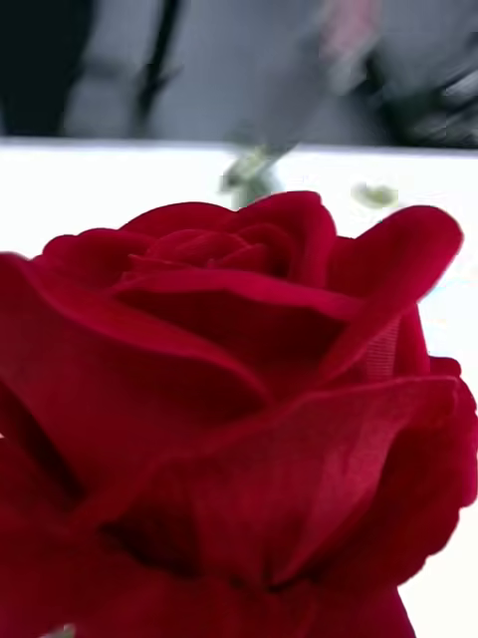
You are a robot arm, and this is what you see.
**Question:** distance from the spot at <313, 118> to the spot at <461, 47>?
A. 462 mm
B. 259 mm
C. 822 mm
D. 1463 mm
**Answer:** C

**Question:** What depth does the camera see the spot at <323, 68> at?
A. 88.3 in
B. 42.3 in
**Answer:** A

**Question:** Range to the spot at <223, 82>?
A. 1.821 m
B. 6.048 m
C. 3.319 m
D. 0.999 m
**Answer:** A

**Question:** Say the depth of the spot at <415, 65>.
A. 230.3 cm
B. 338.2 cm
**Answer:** A

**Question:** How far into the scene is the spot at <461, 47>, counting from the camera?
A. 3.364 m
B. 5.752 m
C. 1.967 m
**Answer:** C

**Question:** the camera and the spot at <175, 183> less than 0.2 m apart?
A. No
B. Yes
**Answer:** A

